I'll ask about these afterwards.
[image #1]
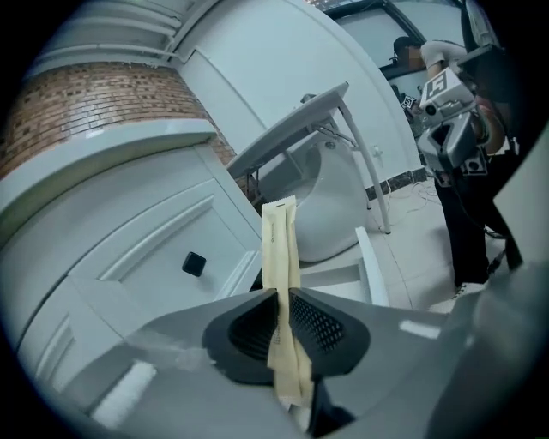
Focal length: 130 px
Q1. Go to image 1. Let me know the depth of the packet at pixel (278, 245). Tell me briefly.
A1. Roughly 108 millimetres from the viewpoint.

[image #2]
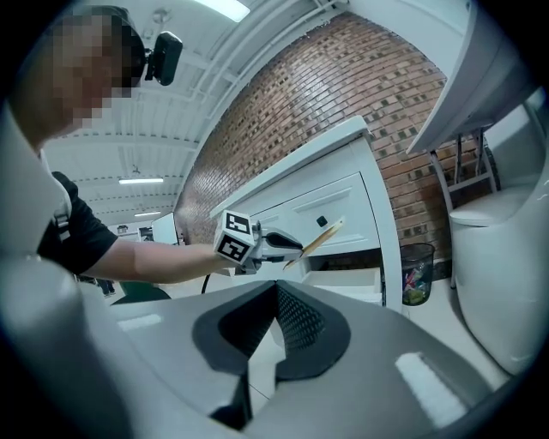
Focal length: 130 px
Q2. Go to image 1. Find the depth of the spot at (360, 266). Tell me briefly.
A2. Approximately 222 millimetres.

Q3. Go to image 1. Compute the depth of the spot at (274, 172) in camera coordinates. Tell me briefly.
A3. 1163 millimetres or so.

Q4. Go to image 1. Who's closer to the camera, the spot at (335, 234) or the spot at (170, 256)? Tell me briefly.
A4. The spot at (170, 256), it seems.

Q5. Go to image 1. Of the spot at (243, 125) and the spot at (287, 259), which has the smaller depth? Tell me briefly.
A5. Going with the spot at (287, 259).

